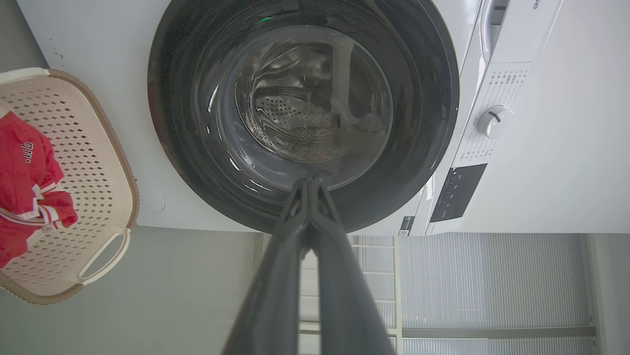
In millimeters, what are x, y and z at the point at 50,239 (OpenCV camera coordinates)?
(-460, 120, 406)

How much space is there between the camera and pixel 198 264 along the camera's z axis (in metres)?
0.998

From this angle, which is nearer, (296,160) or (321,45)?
(321,45)

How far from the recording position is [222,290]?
1.217m

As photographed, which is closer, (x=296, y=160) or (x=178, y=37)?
(x=178, y=37)

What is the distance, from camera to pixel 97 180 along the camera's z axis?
45.5cm

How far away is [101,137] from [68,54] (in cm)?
14.9

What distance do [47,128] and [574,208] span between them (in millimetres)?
1170

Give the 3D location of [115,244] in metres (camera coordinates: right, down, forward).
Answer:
(-0.360, 0.134, 0.435)

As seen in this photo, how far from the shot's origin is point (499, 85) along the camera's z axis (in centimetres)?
39.6

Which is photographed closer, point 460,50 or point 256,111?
point 460,50

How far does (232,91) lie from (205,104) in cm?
5.5

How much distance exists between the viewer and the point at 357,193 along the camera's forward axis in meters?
0.485

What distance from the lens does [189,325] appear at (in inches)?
36.66

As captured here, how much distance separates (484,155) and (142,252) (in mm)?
902

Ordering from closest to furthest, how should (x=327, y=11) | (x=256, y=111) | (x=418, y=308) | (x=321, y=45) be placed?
(x=327, y=11) → (x=321, y=45) → (x=256, y=111) → (x=418, y=308)

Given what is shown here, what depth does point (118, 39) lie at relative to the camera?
1.225 ft

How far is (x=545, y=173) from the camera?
20.79 inches

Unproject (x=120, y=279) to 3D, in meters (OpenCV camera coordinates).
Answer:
(-0.495, 0.279, 0.611)

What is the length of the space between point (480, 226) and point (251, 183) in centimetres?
60.0

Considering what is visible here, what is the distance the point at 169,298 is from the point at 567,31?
3.924ft

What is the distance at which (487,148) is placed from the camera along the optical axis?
1.548 feet

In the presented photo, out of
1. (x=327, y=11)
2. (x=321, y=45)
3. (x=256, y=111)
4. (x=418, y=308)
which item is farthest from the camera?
(x=418, y=308)
